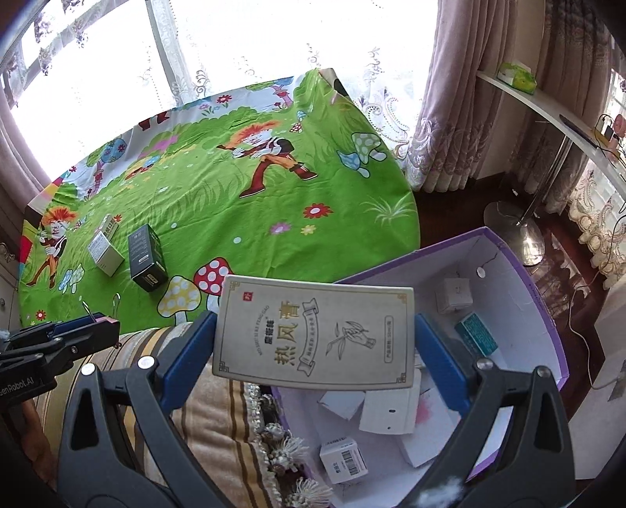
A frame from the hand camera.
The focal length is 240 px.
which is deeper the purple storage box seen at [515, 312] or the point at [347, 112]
point at [347, 112]
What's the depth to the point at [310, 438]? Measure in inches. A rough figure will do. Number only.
8
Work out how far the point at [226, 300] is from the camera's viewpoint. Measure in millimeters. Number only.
107
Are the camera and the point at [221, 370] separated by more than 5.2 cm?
yep
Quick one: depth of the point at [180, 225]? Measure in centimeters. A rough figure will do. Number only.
32
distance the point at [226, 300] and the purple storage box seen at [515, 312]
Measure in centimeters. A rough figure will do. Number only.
34
